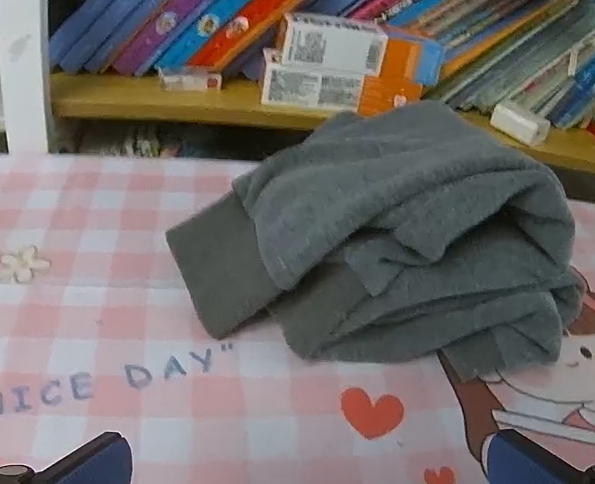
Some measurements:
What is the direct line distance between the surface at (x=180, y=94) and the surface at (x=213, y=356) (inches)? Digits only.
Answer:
11
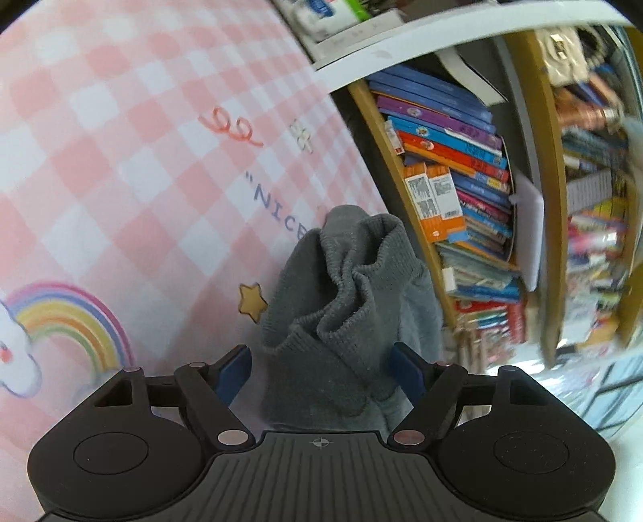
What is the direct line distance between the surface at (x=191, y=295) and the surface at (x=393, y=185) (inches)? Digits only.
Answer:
18
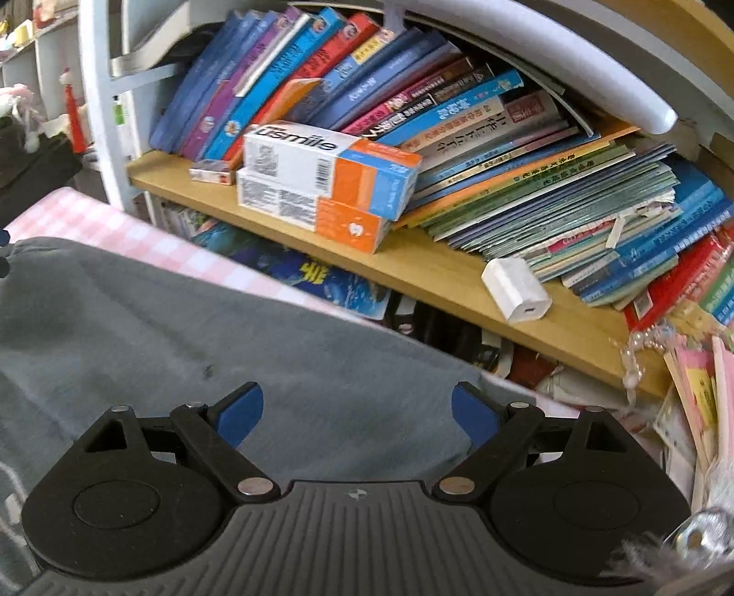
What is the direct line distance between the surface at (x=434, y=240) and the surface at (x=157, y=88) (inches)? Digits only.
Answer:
16
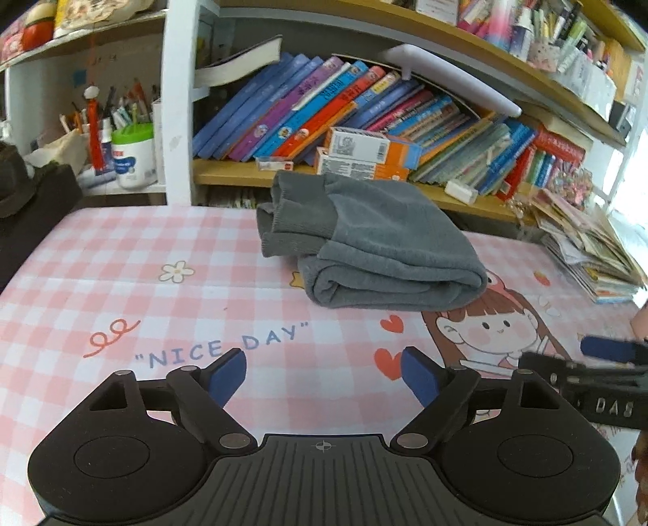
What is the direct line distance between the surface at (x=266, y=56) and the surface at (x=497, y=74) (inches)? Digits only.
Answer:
17
